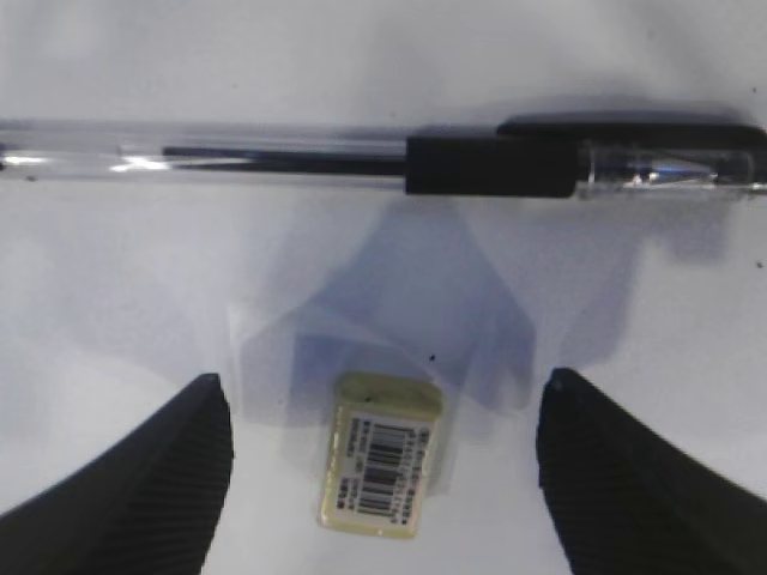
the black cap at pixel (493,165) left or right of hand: right
